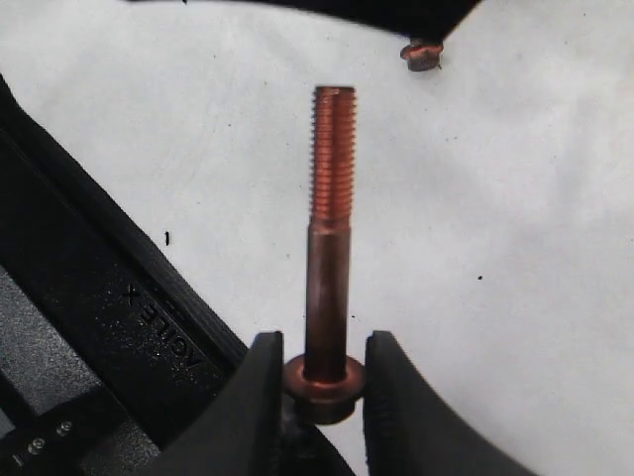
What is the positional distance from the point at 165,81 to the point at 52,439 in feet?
0.722

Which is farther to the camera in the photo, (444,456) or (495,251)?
(495,251)

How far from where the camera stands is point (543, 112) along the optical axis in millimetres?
223

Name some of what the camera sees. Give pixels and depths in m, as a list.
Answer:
- held bolt (329, 228): 0.096 m

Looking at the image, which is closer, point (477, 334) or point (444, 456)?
point (444, 456)

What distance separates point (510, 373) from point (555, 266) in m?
0.058

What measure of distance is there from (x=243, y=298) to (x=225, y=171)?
7.3 cm

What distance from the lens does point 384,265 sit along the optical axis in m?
0.251

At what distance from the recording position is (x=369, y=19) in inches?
9.44

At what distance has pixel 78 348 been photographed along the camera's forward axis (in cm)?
29.7

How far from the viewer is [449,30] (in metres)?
0.230

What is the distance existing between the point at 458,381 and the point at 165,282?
0.560 ft

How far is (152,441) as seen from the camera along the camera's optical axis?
29.3 cm

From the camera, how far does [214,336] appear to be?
0.282 m

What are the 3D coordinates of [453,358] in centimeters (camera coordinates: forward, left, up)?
(24.9, -6.6, -7.2)

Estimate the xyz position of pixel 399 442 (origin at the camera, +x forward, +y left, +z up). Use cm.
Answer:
(7.3, -1.1, -3.3)

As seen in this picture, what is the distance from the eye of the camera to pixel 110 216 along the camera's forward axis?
0.287 m

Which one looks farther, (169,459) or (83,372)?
(83,372)
